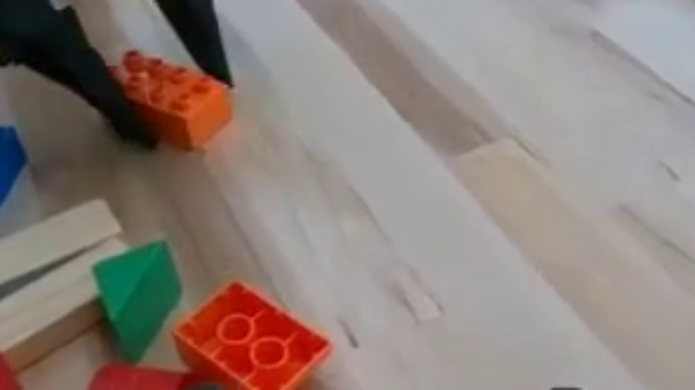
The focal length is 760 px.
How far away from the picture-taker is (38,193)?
0.35 metres

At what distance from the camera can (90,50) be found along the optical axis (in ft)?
1.13

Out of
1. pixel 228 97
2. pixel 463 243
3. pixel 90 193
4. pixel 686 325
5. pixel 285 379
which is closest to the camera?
pixel 285 379

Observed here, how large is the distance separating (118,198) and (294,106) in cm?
10.1

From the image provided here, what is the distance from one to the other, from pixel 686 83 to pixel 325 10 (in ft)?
0.66

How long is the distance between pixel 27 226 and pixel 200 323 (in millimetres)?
118

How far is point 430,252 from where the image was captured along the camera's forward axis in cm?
31.7

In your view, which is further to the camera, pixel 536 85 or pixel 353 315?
pixel 536 85

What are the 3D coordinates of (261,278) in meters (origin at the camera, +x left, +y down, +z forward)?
(0.035, 0.034, 0.310)

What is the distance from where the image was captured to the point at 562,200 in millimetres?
337

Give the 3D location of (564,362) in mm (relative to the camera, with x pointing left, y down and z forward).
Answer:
(-78, 61, 274)

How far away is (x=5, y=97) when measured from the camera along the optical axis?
1.352 feet

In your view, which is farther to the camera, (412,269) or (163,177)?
(163,177)

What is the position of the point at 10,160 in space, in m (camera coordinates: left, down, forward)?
(0.157, -0.015, 0.357)

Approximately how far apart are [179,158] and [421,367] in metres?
0.16

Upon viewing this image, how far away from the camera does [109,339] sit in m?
0.29

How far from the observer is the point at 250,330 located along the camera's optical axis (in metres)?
0.27

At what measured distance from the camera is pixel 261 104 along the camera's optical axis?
1.305 feet

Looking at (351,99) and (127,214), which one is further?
(351,99)

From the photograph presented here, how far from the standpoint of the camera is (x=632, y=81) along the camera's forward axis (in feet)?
1.31

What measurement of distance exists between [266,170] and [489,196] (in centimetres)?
10.2

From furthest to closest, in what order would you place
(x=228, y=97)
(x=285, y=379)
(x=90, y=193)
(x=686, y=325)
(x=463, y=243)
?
(x=228, y=97), (x=90, y=193), (x=463, y=243), (x=686, y=325), (x=285, y=379)

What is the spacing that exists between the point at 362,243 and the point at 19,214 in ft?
0.51
